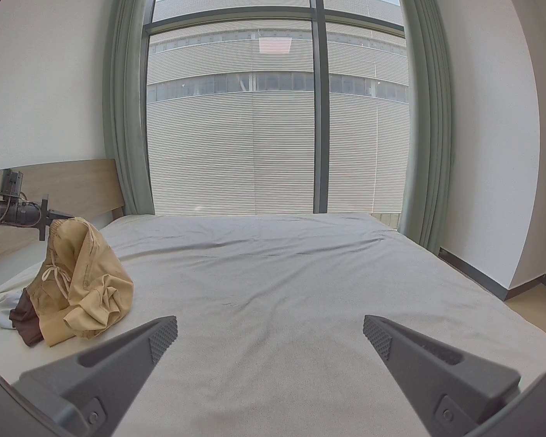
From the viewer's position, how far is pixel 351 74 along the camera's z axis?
1.282 metres

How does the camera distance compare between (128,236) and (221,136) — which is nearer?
(128,236)

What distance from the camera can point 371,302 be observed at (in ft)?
1.710

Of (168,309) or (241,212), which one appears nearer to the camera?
(168,309)

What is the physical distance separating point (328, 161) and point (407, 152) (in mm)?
711

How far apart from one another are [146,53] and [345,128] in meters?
1.776

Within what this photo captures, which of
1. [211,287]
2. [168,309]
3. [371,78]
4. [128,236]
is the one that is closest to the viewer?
[168,309]

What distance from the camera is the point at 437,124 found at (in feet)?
3.963

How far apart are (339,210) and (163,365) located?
1457 millimetres

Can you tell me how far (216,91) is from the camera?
136.8 cm

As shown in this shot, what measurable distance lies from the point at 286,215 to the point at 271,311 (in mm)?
947

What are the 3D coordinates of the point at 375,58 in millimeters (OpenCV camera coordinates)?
(838, -1285, 1250)

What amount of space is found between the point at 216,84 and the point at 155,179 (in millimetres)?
905

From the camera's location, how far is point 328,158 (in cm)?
141.4

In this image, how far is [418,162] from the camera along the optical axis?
130.6 cm

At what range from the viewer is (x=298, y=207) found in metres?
1.644

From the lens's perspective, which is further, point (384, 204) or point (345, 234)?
point (384, 204)

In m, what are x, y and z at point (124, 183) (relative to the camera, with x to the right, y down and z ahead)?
(-1.169, -0.275, 1.349)

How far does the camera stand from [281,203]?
5.340 ft

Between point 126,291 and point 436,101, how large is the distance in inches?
84.23

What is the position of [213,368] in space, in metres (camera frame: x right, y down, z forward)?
(-0.120, 0.303, 0.340)

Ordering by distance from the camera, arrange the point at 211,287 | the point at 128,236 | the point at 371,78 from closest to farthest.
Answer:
the point at 211,287
the point at 128,236
the point at 371,78

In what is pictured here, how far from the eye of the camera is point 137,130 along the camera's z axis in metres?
1.257
